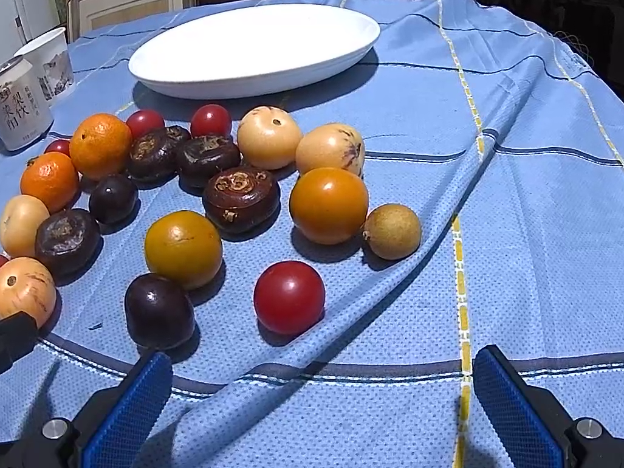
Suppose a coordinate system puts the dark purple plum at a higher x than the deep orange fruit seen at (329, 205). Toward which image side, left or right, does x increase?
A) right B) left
B)
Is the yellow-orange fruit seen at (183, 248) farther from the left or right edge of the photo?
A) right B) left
A)
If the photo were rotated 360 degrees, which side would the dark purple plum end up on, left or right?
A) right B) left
B)
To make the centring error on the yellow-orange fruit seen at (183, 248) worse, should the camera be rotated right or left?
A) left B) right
B)
